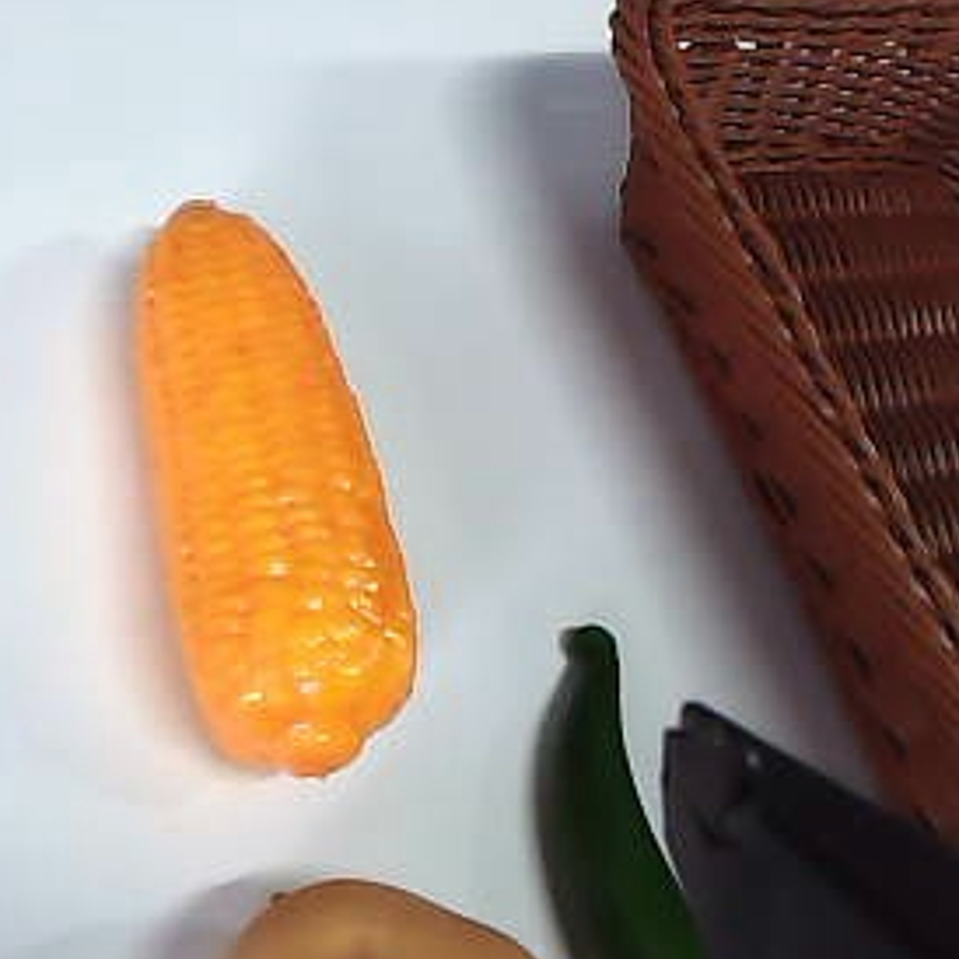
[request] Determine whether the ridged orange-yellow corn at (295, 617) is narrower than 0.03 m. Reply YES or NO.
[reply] NO
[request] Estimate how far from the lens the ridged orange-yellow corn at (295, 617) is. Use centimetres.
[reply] About 30.3 cm
